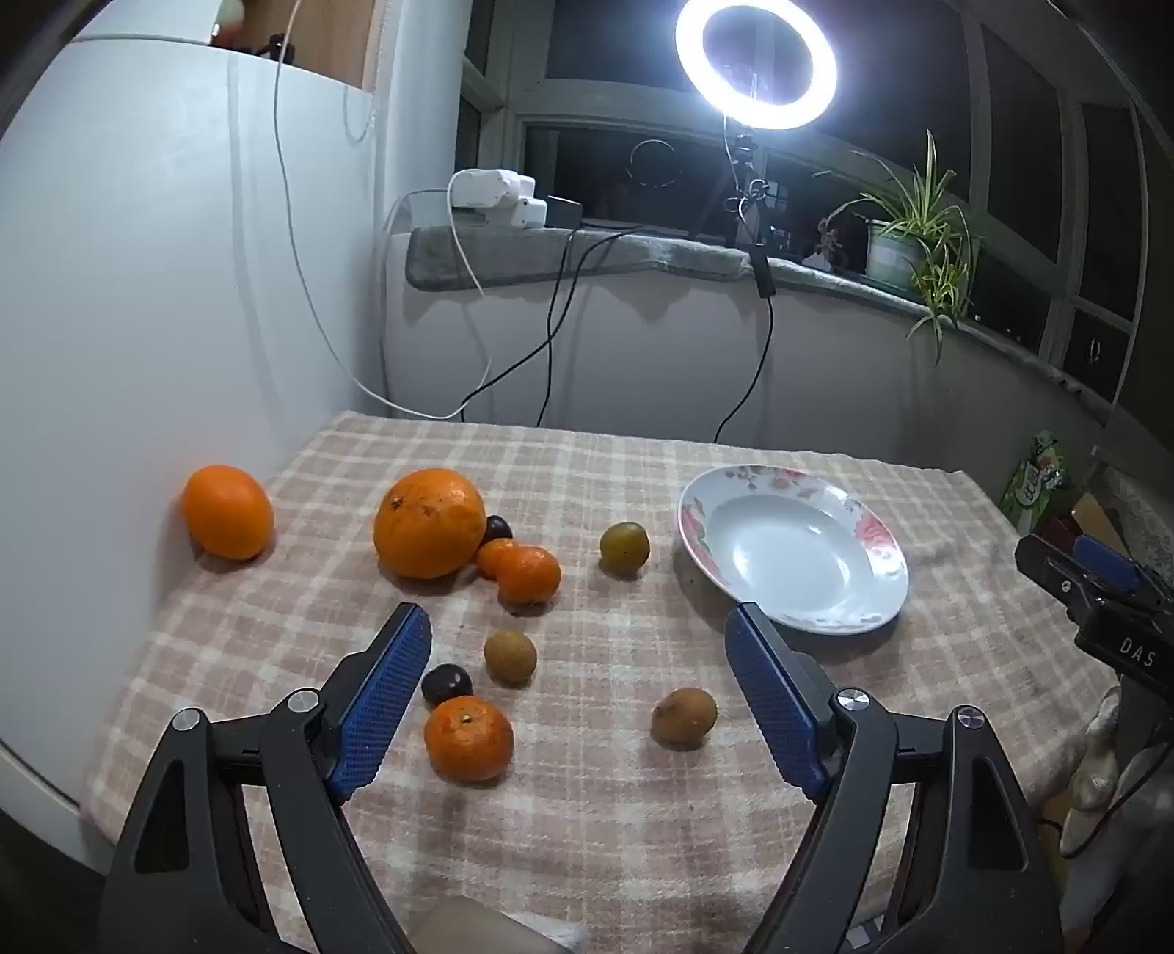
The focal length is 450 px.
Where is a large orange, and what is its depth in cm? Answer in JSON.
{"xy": [430, 521], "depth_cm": 24.5}
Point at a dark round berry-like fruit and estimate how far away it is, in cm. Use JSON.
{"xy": [446, 680], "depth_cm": 19.3}
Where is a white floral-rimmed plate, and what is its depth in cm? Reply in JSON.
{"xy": [780, 538], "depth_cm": 32.2}
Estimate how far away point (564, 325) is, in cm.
55.1
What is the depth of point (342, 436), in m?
0.41
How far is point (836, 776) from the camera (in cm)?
5.3
